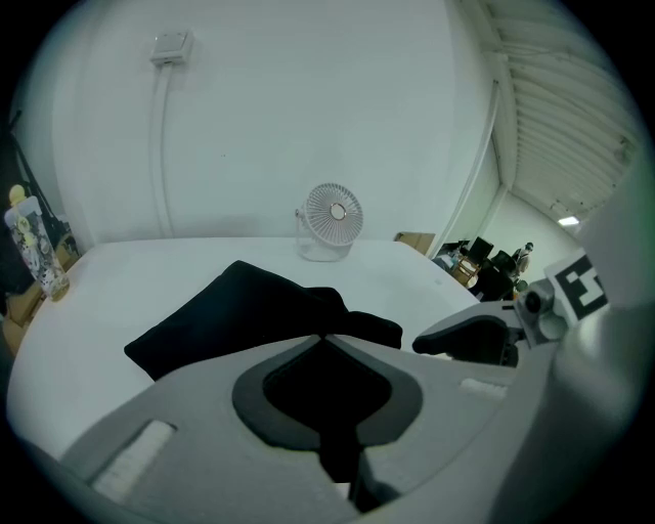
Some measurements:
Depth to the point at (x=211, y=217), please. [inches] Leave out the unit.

15

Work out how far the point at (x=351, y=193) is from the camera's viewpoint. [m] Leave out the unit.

0.36

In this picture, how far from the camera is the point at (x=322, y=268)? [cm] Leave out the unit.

36

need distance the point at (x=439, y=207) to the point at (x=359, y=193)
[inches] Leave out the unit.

33

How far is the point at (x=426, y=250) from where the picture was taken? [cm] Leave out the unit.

124

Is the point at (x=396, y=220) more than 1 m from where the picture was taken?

no

